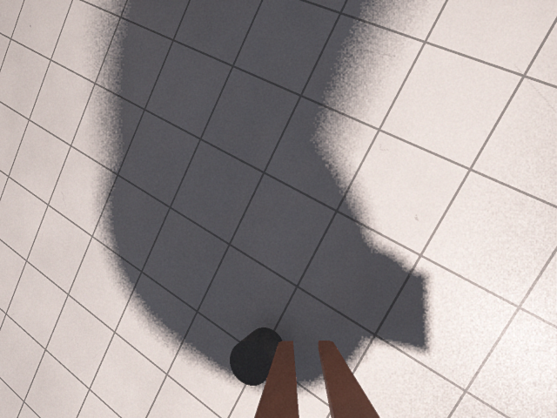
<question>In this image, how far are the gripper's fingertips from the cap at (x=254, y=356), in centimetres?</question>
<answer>2.0cm</answer>
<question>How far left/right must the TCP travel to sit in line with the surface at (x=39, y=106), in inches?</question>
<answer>5.5in to the left</answer>
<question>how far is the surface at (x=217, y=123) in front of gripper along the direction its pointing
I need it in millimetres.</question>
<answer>45mm</answer>
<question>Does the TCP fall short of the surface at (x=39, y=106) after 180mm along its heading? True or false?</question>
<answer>False</answer>
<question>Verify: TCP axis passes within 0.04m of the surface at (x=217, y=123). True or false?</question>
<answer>False</answer>
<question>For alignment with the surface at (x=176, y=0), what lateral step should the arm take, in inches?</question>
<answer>2.3in to the left</answer>
